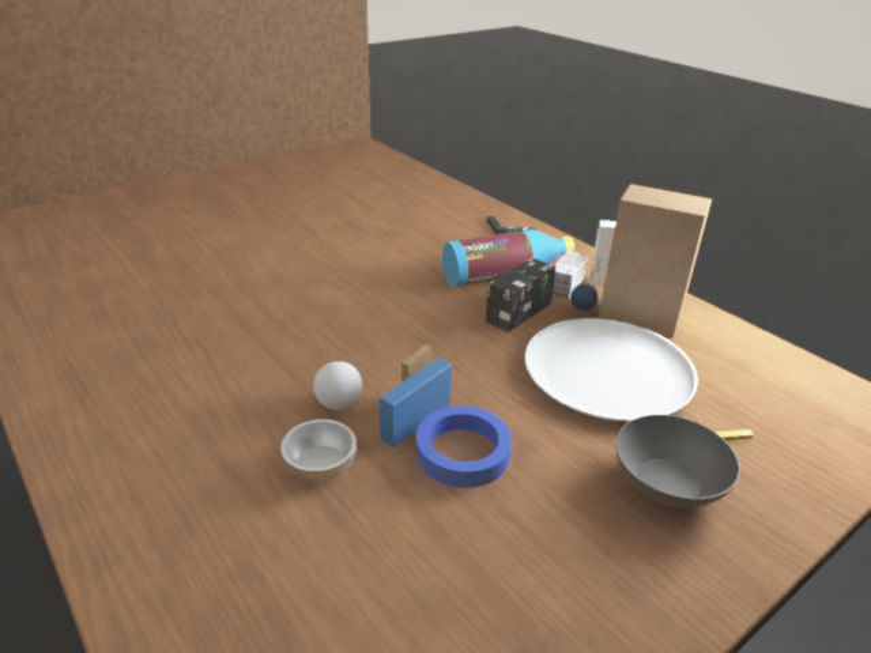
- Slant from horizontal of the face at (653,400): 1°
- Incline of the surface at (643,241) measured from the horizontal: 90°
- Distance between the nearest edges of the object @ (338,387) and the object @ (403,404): 2 in
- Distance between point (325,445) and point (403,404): 4 in
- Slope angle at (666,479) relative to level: 0°
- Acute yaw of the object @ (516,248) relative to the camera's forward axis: 68°
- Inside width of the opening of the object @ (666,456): 5 in
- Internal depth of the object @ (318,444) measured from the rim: 1 in
